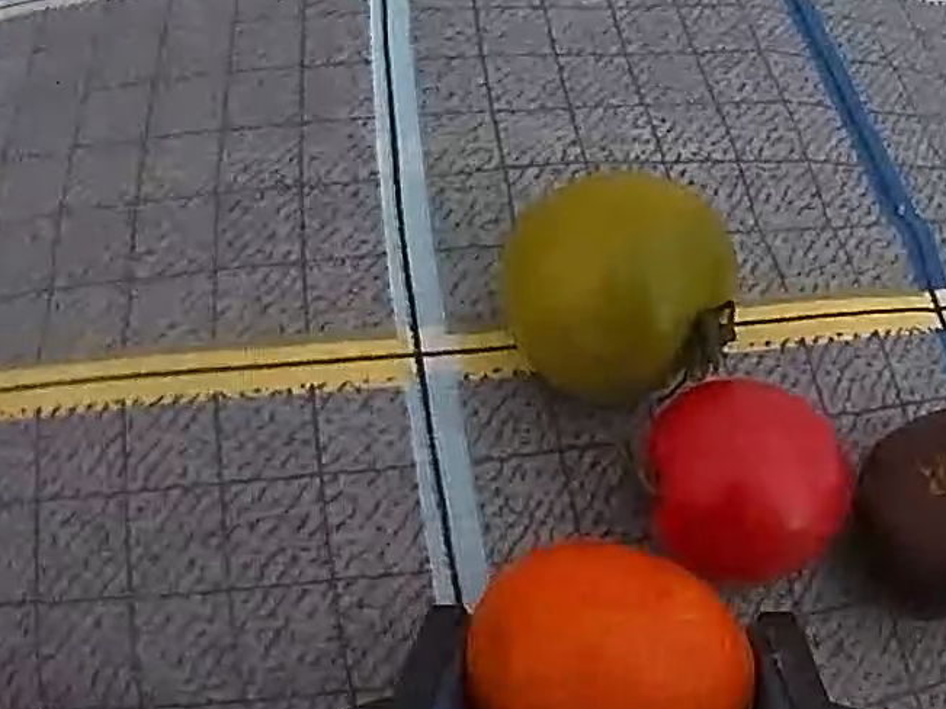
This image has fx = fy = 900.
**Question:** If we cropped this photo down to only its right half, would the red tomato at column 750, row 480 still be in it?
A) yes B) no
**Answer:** A

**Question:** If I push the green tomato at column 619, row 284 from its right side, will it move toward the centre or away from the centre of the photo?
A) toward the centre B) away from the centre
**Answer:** A

